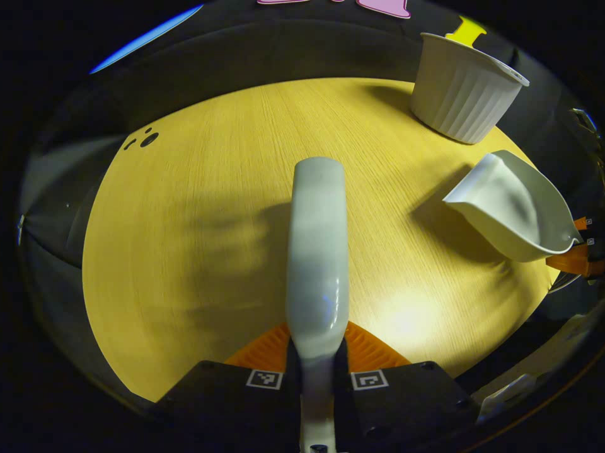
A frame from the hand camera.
(1) Give the 3D distance separating the surface at x=216, y=330 and the surface at x=188, y=175.
Solution: 237 mm
(2) Depth estimate for the surface at x=458, y=351, please.
Solution: 134 mm
(3) How much distance separates the camera from the surface at x=188, y=175?
Solution: 256 mm
